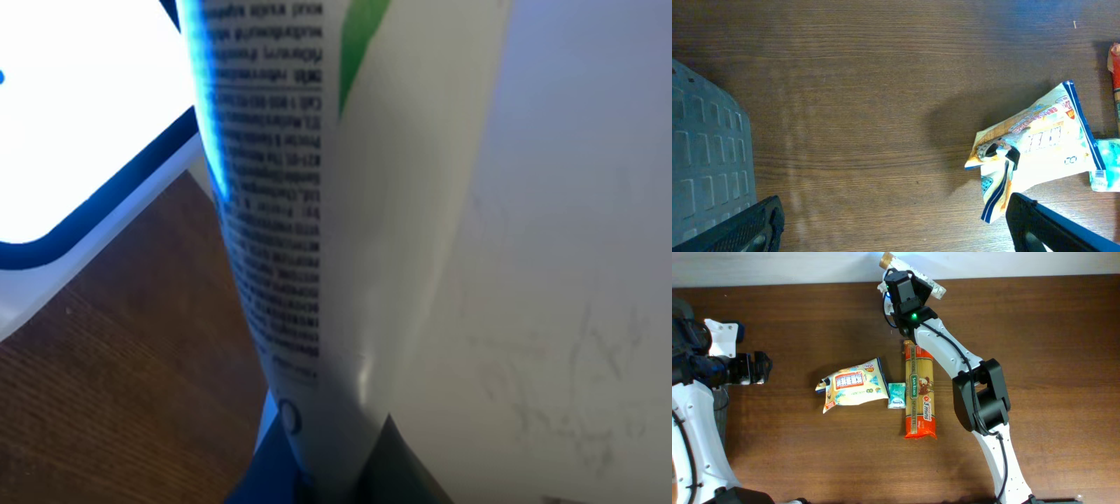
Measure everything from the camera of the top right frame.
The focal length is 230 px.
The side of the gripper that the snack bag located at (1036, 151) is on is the right.
